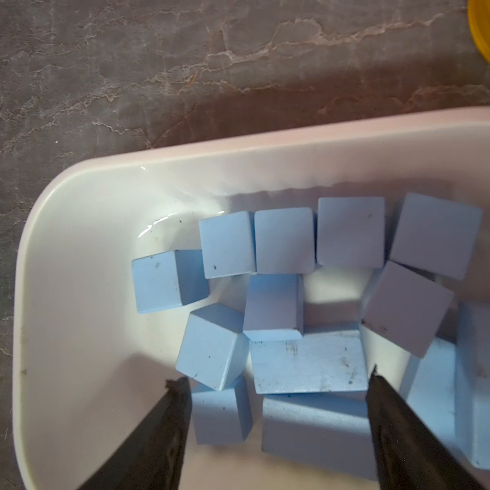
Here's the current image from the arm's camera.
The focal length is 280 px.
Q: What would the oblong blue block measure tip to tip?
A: It's 0.059 meters long.
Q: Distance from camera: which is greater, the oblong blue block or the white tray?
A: That's the oblong blue block.
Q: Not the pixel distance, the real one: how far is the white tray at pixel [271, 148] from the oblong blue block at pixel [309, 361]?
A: About 0.102 meters apart.
